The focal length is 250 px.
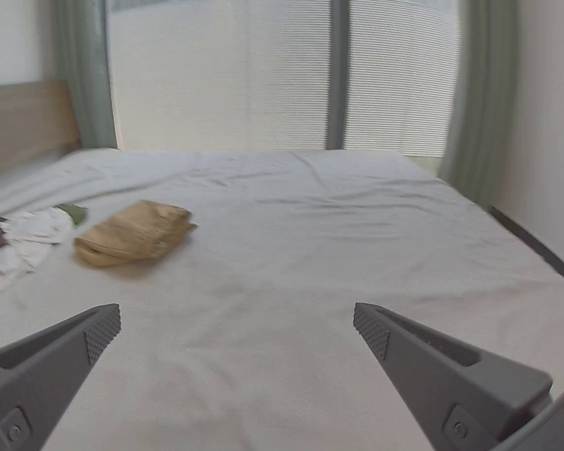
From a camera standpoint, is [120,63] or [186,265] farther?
[120,63]

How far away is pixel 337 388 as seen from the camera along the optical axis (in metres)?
0.322

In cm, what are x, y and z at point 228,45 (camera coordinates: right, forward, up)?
(-27.8, 119.4, 101.5)

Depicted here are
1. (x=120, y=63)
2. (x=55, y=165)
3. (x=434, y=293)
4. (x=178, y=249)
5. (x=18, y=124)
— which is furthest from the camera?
(x=120, y=63)

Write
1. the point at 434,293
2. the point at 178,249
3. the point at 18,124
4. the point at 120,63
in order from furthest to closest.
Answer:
the point at 120,63 > the point at 18,124 > the point at 178,249 > the point at 434,293

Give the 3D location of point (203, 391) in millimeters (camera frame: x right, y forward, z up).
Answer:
(-93, 301, -223)

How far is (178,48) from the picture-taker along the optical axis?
1.170m

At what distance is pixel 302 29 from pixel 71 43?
1.364 m

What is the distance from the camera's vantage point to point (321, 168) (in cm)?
109.4

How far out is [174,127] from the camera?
139.5 centimetres

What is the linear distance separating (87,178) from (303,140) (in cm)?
119.4

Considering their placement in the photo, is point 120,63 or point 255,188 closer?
point 255,188

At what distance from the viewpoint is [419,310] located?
435mm

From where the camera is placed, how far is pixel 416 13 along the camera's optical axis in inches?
41.79

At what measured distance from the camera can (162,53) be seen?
117.3 centimetres

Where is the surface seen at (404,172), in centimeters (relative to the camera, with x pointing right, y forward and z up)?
(56.0, 110.0, 22.3)

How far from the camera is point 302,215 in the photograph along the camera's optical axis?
73.1 cm

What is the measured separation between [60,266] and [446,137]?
186.6 centimetres

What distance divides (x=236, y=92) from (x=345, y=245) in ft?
3.800

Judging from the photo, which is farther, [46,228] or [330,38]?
[330,38]

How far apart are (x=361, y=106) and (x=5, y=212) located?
1.720m

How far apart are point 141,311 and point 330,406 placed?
33.0 cm

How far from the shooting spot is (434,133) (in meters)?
1.409
